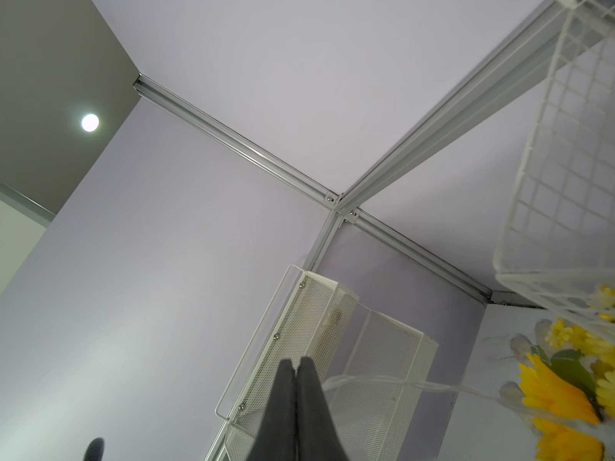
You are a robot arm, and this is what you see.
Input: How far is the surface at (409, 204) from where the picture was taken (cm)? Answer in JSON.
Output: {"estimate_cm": 48.5}
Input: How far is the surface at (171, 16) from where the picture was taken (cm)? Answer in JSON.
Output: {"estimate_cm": 35.2}
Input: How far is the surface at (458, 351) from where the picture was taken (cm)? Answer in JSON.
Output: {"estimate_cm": 61.3}
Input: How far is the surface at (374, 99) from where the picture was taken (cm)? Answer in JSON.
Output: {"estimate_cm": 30.5}
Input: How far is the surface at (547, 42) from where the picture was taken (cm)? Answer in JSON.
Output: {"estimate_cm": 17.0}
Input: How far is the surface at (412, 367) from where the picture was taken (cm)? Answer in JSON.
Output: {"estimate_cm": 44.9}
